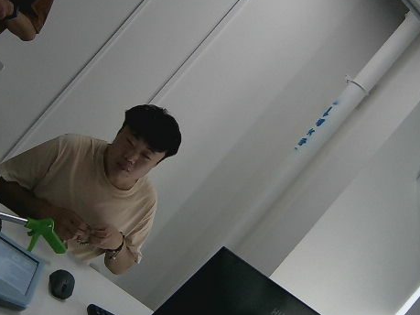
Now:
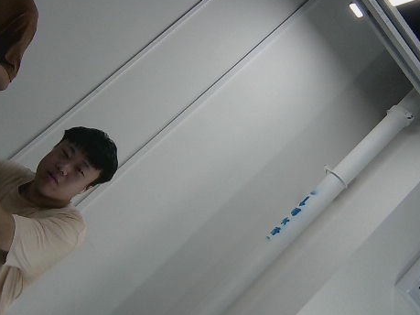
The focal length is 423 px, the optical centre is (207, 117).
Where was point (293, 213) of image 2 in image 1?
[317, 124]
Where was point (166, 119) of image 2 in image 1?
[190, 48]
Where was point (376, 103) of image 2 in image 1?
[396, 6]
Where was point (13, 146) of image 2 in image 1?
[54, 89]
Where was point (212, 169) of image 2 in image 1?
[238, 91]
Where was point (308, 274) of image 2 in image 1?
[334, 176]
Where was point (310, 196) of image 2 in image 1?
[333, 106]
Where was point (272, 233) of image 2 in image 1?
[299, 144]
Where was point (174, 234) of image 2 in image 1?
[209, 154]
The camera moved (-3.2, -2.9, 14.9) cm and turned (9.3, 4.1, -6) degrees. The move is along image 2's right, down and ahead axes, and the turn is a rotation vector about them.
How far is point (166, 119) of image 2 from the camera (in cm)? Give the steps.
Same point in image 1: (190, 48)
Lens distortion: small
With the camera's turn undone = (190, 48) rotated by (-9.3, -4.1, 6) degrees = (164, 114)
Parallax in y = 114 - 119 = -5 px, too small to triangulate
Estimated depth ~ 247.5 cm
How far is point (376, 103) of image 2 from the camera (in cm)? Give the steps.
Same point in image 1: (396, 6)
Lens distortion: small
With the camera's turn undone = (396, 6) rotated by (-9.3, -4.1, 6) degrees = (363, 97)
Parallax in x = 363 - 376 = -13 px
Pixels from centre = 363 - 207 = 156 px
Depth = (focal length * move right - pixels from centre * move ahead) / parallax = (423 * (-3.2) - 156 * 14.9) / (-13) = (-1353.6 - 2324.4) / (-13) = -3678 / (-13) = 282.9 cm
